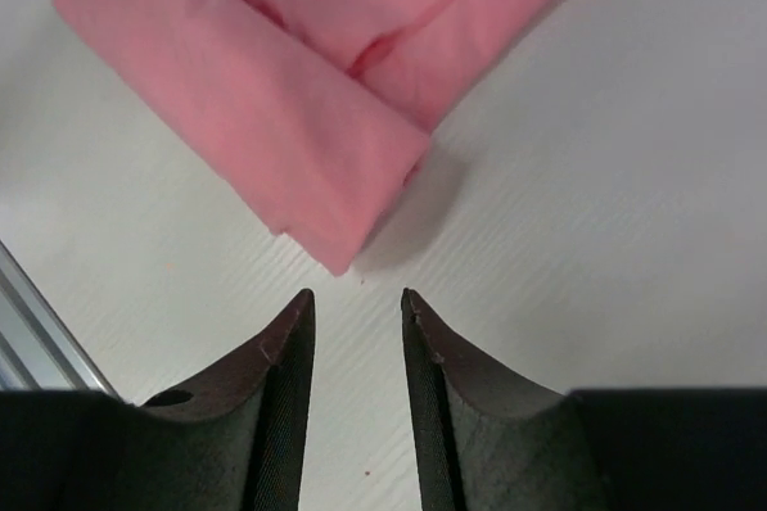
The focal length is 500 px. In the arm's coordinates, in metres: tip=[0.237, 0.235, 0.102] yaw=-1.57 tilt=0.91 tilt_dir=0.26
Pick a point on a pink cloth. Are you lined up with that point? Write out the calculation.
Pink cloth: pixel (404, 8)
Spot straight below the gripper: (421, 276)
Gap right in the image ≈ -0.005 m
Gap up in the image ≈ 0.126 m
Image right, in the arm's axes = (cos(yaw), sin(yaw)) = (cos(-1.57), sin(-1.57)) = (0.001, -1.000)
Image up, in the arm's axes = (-sin(yaw), cos(yaw)) = (1.000, 0.001)
Move = gap right · image right + gap up · image up = -0.005 · (0.001, -1.000) + 0.126 · (1.000, 0.001) = (0.126, 0.005) m
Goal = tip + move = (0.237, 0.235) + (0.126, 0.005) = (0.363, 0.240) m
Length of the move = √(0.126² + 0.005²) = 0.126 m
Lined up (within 0.02 m)? 0.126 ≥ 0.02, so no
